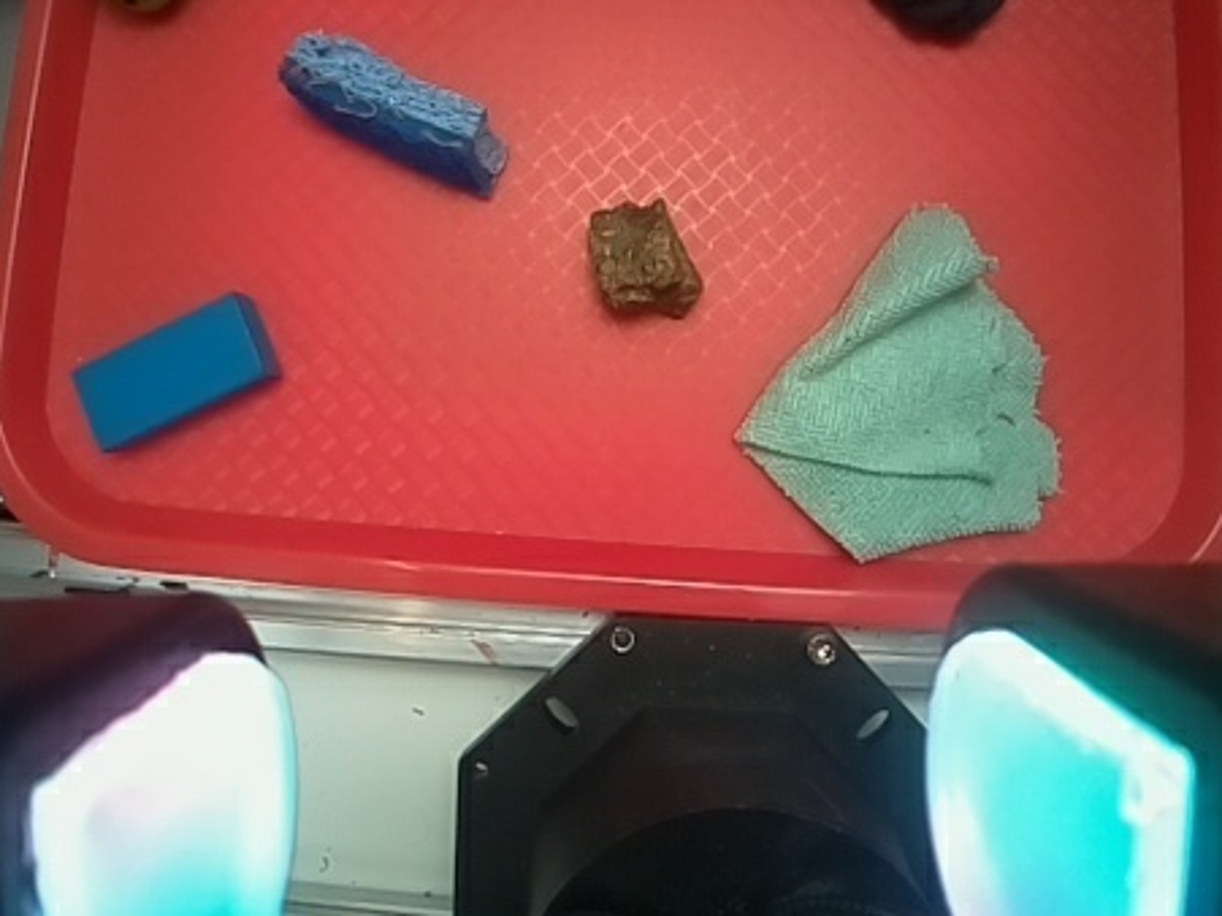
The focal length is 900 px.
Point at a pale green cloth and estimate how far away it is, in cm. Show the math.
Pixel: (909, 397)
Endpoints: (834, 537), (1014, 317)
Apparent span = sqrt((1014 - 834)**2 + (537 - 317)**2) = 284 px
Real span ~ 10.3 cm
Depth = focal length * real span / apparent span = 900 * 10.3 / 284 = 32.6 cm
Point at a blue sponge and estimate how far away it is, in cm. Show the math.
Pixel: (396, 112)
Endpoints: (286, 54), (502, 167)
Apparent span = sqrt((502 - 286)**2 + (167 - 54)**2) = 244 px
Real span ~ 8.7 cm
Depth = focal length * real span / apparent span = 900 * 8.7 / 244 = 32.1 cm
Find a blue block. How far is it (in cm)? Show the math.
Pixel: (172, 375)
Endpoints: (87, 415), (263, 331)
Apparent span = sqrt((263 - 87)**2 + (415 - 331)**2) = 195 px
Real span ~ 7.3 cm
Depth = focal length * real span / apparent span = 900 * 7.3 / 195 = 33.7 cm
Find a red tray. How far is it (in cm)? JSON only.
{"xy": [570, 521], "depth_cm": 31.9}
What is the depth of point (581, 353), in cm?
32.6
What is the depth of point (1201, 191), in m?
0.325
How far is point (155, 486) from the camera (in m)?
0.321
